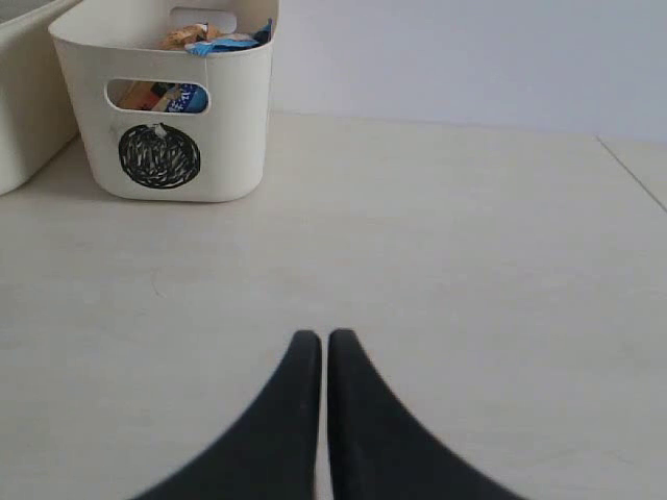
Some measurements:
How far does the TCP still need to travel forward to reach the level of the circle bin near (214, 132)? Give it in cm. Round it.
33

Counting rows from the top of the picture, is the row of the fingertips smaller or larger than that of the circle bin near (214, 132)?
larger

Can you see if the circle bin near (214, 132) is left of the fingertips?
yes

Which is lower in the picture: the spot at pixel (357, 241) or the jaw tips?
the jaw tips

